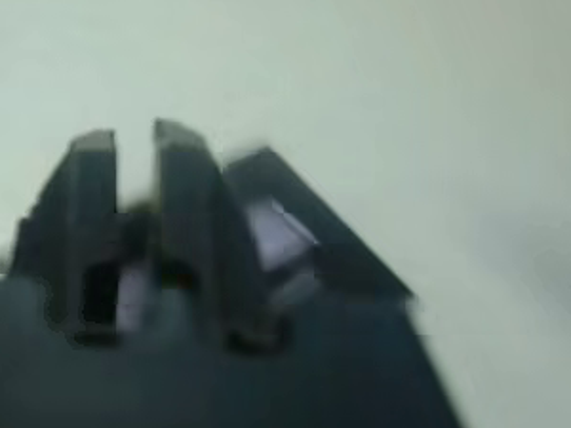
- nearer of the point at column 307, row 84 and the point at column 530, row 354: point at column 530, row 354
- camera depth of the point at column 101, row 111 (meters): 0.16
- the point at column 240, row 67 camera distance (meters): 0.20
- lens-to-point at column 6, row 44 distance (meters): 0.17
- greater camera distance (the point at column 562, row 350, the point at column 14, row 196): point at column 562, row 350
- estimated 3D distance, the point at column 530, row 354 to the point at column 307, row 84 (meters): 0.11
